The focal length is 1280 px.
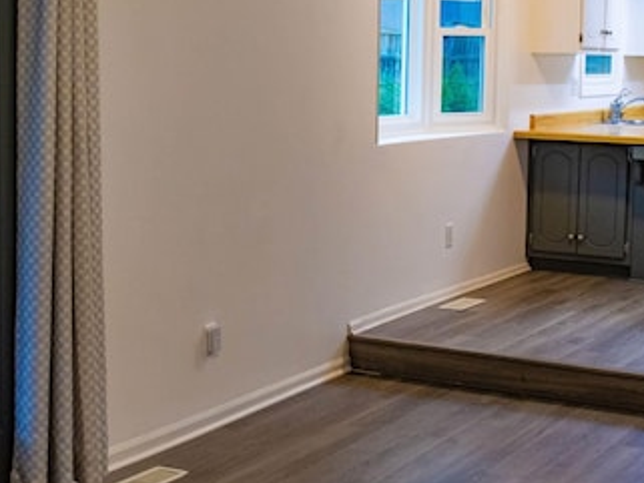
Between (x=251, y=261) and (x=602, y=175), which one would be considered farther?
(x=602, y=175)

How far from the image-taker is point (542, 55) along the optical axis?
7.73 m

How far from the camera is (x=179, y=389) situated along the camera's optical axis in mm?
4741

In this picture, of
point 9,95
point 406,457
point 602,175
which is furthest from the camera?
point 602,175

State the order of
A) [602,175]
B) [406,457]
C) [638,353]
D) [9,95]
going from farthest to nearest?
[602,175], [638,353], [406,457], [9,95]

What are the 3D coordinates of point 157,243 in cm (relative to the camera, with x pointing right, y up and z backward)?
(-59, -1, -454)

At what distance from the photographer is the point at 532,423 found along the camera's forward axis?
5.07 m

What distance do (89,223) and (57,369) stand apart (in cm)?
46

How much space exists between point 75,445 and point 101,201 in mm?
787

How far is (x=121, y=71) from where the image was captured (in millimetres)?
4277

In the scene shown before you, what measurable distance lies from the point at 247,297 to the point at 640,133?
135 inches

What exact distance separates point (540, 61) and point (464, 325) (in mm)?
2372

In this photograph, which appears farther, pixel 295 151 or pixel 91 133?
pixel 295 151

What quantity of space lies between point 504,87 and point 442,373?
231 cm

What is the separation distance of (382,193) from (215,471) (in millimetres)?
2004

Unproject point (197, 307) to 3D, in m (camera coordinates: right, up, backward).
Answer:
(-0.47, -0.25, -4.80)

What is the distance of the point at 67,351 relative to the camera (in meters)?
3.94

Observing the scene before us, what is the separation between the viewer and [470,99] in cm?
721

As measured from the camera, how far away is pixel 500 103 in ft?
23.9

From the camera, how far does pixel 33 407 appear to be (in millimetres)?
3916

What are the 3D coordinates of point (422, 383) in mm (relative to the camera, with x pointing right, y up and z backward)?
(441, -626, -5657)

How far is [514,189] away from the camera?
7529 mm

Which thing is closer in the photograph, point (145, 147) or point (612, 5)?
point (145, 147)
